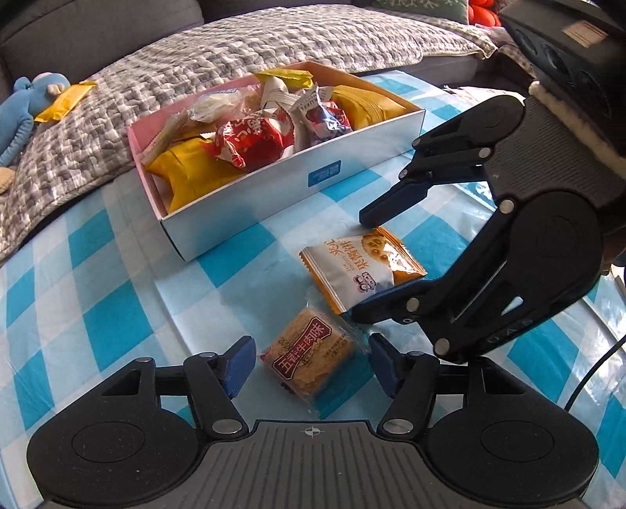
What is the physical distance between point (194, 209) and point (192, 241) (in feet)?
0.09

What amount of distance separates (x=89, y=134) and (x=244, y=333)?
1.060ft

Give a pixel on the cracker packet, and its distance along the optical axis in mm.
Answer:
(363, 266), 175 mm

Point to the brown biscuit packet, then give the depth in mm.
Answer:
[308, 358], 146 mm

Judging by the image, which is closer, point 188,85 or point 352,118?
point 352,118

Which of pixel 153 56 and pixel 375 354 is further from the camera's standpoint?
pixel 153 56

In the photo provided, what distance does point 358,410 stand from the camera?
14.9cm

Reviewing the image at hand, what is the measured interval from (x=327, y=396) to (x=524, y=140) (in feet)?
0.56

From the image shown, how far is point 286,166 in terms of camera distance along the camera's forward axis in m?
0.19

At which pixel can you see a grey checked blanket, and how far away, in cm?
(234,51), 31.3 cm

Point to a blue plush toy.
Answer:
(23, 105)

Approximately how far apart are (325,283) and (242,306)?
2.28 inches

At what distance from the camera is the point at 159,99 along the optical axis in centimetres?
28.1

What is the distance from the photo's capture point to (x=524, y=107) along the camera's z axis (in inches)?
4.20

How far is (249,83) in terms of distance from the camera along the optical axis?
305 mm

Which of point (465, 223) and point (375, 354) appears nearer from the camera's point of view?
point (375, 354)

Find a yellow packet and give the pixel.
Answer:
[65,102]

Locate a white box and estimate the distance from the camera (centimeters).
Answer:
[294,188], 21.3 centimeters

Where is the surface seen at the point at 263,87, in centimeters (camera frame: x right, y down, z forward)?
(-5.3, -19.4, 26.2)

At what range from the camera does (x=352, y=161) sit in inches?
9.13

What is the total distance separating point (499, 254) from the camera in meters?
0.11

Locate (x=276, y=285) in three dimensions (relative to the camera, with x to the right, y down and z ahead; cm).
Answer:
(-2.5, 0.9, 19.1)

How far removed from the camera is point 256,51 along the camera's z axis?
0.32 metres
